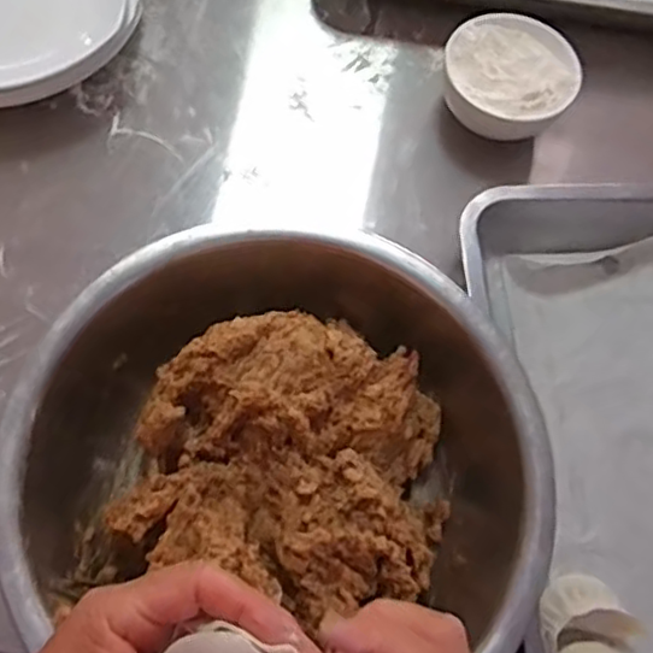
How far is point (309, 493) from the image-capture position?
0.40 meters

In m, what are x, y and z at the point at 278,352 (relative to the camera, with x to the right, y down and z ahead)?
(-0.027, 0.014, 0.420)

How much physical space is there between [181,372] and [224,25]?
329 millimetres

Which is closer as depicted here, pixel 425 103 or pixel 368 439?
pixel 368 439

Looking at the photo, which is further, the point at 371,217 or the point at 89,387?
the point at 371,217

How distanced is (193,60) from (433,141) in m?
0.20

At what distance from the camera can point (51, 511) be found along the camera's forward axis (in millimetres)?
396

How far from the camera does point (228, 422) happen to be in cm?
40.3

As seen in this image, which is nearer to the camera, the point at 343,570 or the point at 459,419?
the point at 343,570

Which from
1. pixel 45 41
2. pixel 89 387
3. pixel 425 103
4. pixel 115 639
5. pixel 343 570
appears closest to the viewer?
pixel 115 639

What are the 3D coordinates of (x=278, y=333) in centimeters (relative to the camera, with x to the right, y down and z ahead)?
(-2.7, 0.3, 42.3)

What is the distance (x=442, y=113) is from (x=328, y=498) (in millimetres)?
321

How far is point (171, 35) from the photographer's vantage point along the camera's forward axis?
0.59 metres

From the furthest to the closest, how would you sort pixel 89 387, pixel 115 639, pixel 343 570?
pixel 89 387 > pixel 343 570 > pixel 115 639

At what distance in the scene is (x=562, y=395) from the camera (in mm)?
495

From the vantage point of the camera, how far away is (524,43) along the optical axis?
0.55 meters

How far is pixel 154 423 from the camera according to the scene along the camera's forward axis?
40.6 centimetres

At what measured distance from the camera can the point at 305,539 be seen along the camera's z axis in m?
0.39

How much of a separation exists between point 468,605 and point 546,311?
0.694 ft

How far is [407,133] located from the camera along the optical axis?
572 millimetres

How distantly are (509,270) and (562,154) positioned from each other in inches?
4.87

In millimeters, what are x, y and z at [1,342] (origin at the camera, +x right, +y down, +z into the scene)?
(-213, 11, 483)

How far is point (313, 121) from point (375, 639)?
405 millimetres
